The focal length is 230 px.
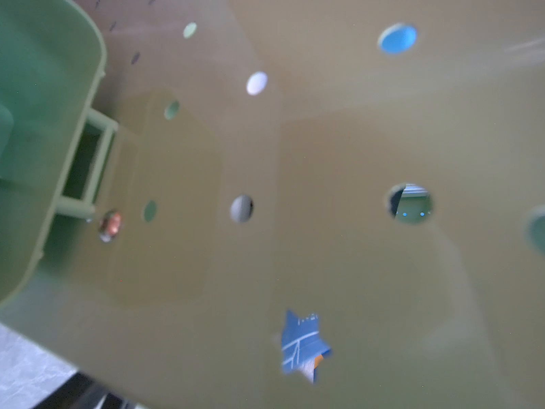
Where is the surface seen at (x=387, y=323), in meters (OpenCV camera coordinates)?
(0.016, 0.016, 0.034)

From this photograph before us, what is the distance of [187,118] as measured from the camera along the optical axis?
65mm

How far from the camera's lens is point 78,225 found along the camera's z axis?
0.076 metres

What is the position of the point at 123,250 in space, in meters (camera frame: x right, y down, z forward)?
(-0.042, 0.012, 0.063)

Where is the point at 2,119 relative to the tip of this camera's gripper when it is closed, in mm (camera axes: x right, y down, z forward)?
(-144, -93, 22)

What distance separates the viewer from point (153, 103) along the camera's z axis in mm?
75

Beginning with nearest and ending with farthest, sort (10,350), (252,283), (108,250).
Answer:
(252,283) → (108,250) → (10,350)

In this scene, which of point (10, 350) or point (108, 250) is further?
point (10, 350)

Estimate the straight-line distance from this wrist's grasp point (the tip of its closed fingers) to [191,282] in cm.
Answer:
5.7

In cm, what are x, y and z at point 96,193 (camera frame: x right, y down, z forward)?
(-6.0, -0.4, 7.6)

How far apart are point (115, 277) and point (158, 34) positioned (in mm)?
84

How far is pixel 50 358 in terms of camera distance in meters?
0.142

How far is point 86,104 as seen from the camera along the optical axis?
0.243 ft

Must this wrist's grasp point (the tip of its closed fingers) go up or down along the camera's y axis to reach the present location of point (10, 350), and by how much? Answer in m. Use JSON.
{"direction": "down", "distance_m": 0.030}

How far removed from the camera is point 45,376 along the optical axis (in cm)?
14.1

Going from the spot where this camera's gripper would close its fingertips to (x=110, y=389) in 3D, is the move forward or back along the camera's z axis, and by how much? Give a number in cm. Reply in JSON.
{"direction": "back", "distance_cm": 4.3}

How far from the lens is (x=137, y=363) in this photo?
5.2cm

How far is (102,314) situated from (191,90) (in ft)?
0.211

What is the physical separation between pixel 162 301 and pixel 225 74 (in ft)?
0.189

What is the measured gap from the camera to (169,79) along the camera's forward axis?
0.246 ft

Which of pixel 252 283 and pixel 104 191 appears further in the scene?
pixel 104 191

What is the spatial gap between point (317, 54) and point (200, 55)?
0.132 feet

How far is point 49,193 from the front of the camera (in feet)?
0.225

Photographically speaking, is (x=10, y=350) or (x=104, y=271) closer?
(x=104, y=271)

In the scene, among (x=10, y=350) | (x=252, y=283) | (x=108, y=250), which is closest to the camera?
(x=252, y=283)

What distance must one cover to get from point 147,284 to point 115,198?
0.031 m
